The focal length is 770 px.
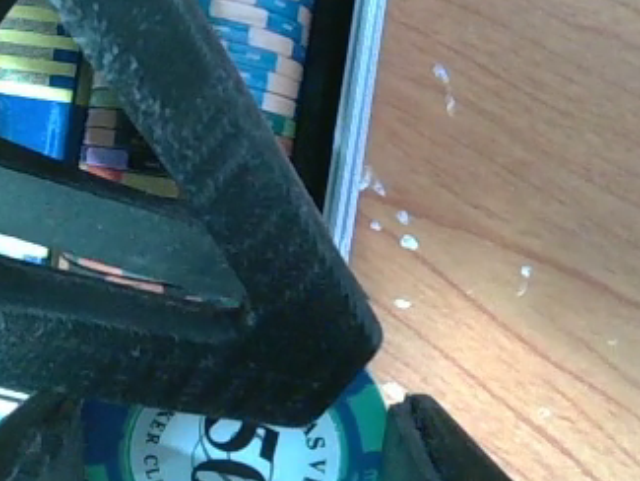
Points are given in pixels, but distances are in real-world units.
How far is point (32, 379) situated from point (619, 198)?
0.13 metres

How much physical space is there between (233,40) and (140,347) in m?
0.07

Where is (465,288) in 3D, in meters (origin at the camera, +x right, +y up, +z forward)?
(0.030, -0.010, 0.167)

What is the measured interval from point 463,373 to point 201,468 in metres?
0.08

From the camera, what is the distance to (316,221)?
77 mm

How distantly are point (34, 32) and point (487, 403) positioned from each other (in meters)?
0.12

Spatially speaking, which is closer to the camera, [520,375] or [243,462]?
[243,462]

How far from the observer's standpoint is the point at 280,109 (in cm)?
13.5

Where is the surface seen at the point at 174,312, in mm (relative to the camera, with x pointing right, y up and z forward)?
(-15, -7, 79)

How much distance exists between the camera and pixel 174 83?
0.07 m

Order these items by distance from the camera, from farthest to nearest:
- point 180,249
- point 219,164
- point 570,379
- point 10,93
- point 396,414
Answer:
point 570,379
point 10,93
point 180,249
point 396,414
point 219,164

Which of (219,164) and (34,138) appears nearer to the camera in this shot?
(219,164)

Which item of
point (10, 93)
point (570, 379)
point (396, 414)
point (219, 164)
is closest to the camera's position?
point (219, 164)

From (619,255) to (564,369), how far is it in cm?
2.6

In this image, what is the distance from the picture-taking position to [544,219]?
0.17m

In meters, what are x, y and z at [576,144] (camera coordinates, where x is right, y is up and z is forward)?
(0.052, 0.020, 0.163)

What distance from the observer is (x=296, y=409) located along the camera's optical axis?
85 millimetres

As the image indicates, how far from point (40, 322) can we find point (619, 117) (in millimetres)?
130

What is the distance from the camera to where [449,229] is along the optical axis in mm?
167

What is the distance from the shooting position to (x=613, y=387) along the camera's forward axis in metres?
0.17

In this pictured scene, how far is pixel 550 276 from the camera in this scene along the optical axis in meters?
0.17

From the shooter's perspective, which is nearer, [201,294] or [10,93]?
[201,294]

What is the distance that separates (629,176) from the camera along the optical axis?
16.2 cm
